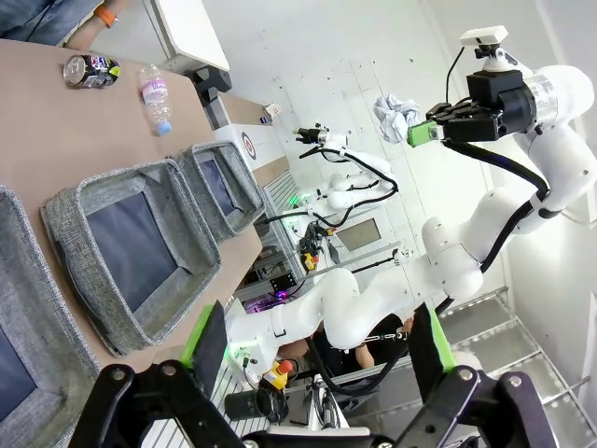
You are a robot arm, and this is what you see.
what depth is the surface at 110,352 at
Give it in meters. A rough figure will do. 0.38 meters
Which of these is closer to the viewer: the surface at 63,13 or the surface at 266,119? the surface at 63,13
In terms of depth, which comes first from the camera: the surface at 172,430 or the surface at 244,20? the surface at 172,430
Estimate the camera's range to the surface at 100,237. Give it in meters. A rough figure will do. 0.43 meters
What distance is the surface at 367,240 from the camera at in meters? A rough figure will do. 2.94 meters
